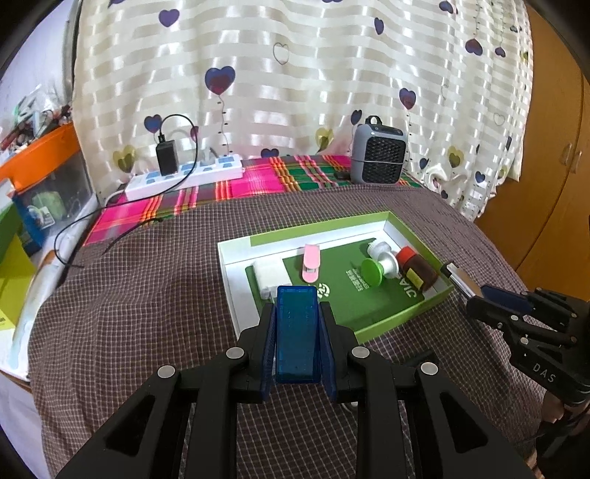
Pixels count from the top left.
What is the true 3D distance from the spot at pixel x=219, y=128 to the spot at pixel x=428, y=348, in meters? approximately 0.542 meters
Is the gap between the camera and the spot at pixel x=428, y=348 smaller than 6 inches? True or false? false
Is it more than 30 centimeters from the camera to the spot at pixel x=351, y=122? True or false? true
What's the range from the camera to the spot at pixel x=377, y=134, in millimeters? approximately 360 millimeters
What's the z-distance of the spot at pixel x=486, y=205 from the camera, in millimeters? approximately 715 millimeters
